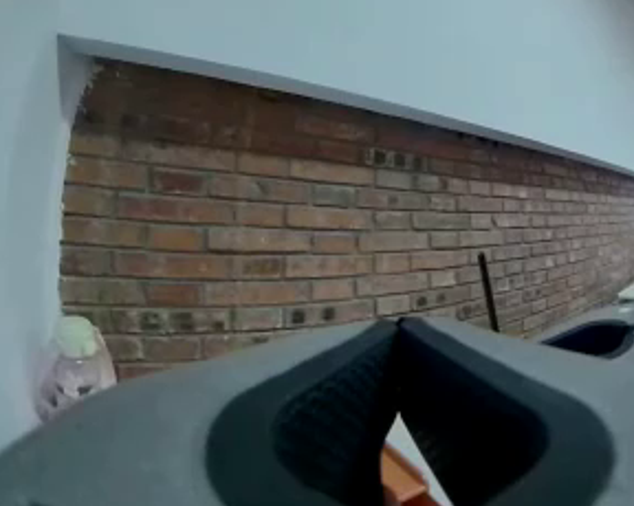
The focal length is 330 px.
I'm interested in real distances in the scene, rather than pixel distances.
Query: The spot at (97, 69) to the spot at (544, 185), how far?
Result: about 60.7 inches
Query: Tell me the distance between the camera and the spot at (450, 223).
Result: about 38.3 inches
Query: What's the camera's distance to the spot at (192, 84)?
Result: about 26.6 inches
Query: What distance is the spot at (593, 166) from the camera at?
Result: about 52.9 inches
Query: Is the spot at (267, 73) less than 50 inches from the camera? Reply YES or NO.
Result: YES
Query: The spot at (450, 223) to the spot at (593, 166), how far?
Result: about 45.7 inches
